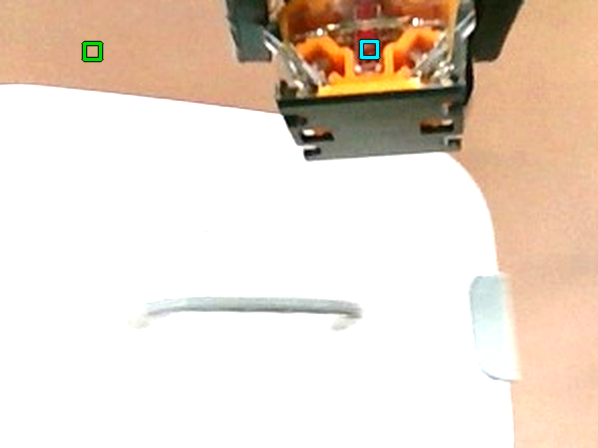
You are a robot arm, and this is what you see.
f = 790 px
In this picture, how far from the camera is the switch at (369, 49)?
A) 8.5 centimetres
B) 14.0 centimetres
B
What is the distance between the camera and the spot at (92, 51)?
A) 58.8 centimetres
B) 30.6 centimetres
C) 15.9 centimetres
A
